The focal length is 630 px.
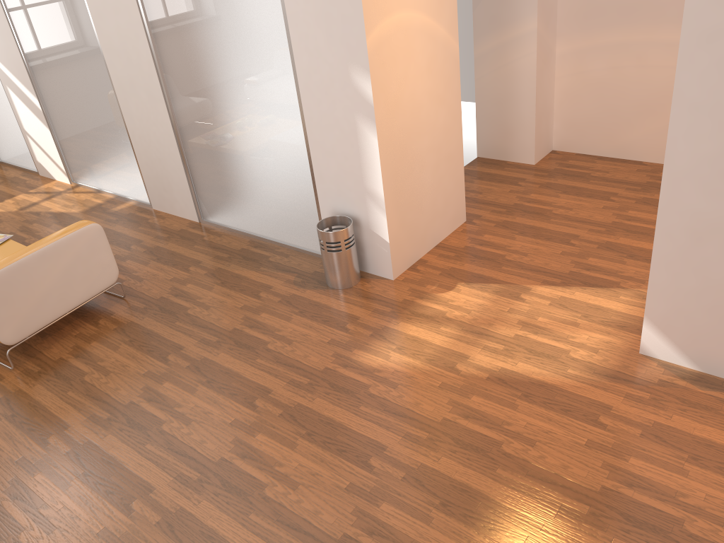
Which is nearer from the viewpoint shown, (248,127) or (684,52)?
(684,52)

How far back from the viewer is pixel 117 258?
17.0ft

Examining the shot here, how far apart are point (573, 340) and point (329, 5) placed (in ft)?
7.79

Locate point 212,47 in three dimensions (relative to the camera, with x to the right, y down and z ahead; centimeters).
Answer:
(-106, -158, 443)

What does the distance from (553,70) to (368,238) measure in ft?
8.75

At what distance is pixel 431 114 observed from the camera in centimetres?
426

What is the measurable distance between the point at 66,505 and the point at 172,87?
323 centimetres

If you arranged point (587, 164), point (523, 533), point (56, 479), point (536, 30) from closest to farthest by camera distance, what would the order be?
point (523, 533) → point (56, 479) → point (536, 30) → point (587, 164)

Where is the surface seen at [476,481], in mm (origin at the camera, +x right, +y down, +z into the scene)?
(516, 942, 2816)

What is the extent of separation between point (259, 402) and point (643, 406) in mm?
1979

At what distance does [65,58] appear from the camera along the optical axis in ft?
18.8

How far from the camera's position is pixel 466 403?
3246 mm

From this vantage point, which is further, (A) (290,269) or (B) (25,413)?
(A) (290,269)

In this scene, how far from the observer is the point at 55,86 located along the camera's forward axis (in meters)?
6.12

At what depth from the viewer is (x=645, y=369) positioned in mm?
3301

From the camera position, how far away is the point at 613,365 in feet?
11.0

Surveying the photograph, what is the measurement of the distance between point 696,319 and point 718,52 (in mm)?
1290

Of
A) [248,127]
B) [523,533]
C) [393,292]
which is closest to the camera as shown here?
[523,533]

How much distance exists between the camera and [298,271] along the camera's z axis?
183 inches

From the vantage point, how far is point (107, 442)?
3.32 m

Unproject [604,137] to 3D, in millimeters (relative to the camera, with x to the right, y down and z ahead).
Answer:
(2203, -1215, 5687)

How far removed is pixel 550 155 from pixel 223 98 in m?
3.11

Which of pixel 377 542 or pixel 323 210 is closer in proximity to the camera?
pixel 377 542
